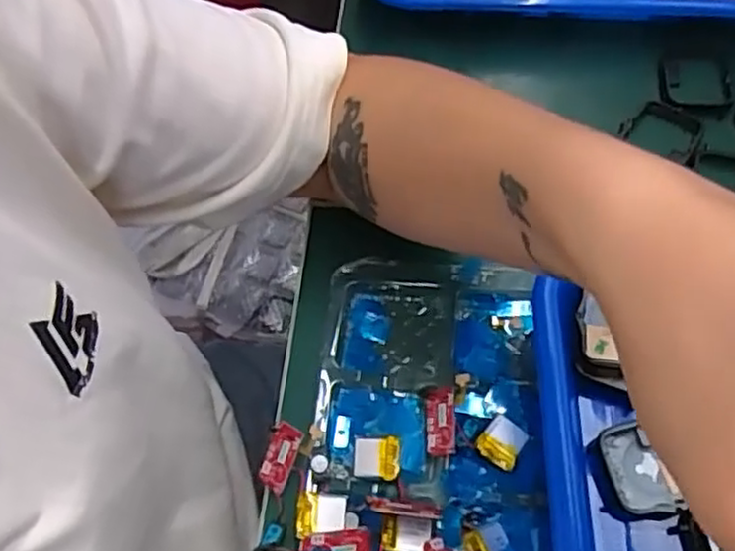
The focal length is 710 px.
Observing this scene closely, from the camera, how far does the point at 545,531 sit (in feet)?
0.959

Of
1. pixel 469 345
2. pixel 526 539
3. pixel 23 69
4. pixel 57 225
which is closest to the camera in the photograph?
pixel 23 69

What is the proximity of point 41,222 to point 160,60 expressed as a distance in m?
0.070

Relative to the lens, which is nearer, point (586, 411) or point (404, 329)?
point (586, 411)

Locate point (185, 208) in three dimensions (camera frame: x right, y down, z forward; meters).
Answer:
(-0.078, -0.029, 0.306)

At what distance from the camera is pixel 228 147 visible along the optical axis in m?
0.274

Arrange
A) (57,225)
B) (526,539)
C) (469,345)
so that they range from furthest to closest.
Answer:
(469,345), (526,539), (57,225)

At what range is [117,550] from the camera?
0.284 meters

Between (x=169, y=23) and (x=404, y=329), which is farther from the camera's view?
(x=404, y=329)

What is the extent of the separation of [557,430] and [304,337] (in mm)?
122

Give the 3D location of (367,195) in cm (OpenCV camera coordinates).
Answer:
(0.0, -3.3, 29.0)

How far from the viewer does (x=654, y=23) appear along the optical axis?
1.363ft

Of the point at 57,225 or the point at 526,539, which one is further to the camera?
the point at 526,539

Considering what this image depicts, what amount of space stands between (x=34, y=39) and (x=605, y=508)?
0.272m

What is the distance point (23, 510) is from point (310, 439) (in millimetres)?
117

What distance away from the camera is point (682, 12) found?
1.317 feet

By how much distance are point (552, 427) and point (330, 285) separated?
122 millimetres

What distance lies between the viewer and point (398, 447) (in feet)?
1.030

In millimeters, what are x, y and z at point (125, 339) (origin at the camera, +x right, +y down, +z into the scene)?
(-93, 24, 274)

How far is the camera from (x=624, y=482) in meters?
0.291

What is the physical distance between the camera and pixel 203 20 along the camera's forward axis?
0.912 ft

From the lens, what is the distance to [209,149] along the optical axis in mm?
271

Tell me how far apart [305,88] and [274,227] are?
2.298ft
